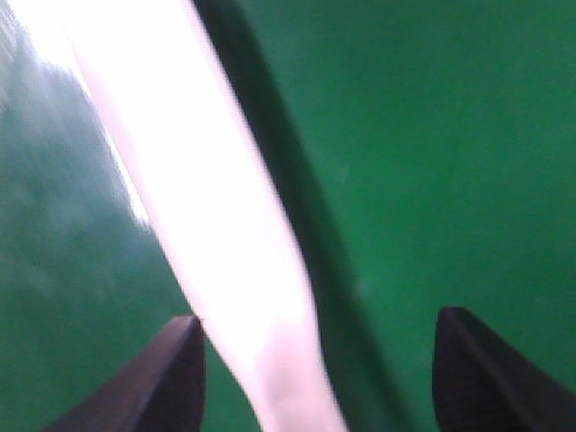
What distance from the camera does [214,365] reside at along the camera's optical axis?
0.244 meters

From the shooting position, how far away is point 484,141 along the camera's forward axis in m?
0.238

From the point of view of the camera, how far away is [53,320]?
243 mm

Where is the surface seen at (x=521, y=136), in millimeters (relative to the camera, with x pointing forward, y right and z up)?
(237, 98, 33)

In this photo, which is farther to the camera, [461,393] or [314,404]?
[314,404]

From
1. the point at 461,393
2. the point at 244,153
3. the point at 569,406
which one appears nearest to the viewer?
the point at 569,406

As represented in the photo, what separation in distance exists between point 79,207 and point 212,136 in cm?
6.4

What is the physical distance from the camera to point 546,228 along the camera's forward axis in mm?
238

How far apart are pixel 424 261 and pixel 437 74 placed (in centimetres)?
7.8

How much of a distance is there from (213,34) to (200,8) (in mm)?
11

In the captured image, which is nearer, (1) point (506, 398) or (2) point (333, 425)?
(1) point (506, 398)

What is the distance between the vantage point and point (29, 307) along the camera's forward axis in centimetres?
24.3

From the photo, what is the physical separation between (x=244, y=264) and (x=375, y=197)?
61mm

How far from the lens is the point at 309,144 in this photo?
0.239 metres

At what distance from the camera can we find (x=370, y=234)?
0.240 m

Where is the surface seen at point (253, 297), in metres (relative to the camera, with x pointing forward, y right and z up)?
(0.229, -0.013, -0.032)

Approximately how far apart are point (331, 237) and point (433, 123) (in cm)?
6.4

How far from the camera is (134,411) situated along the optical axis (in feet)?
0.270

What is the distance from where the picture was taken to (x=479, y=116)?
0.779ft

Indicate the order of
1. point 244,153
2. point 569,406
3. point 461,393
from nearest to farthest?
point 569,406, point 461,393, point 244,153

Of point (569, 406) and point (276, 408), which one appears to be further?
point (276, 408)

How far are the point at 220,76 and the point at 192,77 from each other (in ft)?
0.057

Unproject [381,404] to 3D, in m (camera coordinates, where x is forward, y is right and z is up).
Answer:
(0.242, 0.039, -0.079)
